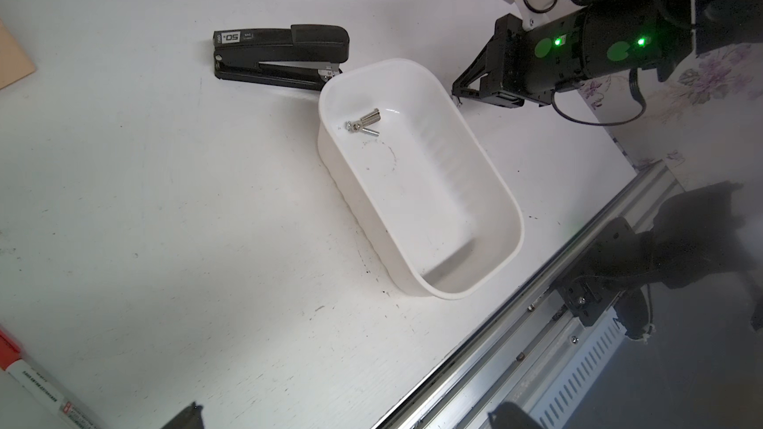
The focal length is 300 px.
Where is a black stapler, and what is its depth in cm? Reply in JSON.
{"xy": [297, 56], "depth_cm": 33.1}
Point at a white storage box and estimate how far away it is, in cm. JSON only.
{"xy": [423, 189], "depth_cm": 37.6}
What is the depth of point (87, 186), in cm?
26.6
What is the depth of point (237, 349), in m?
0.268
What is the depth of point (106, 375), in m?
0.236
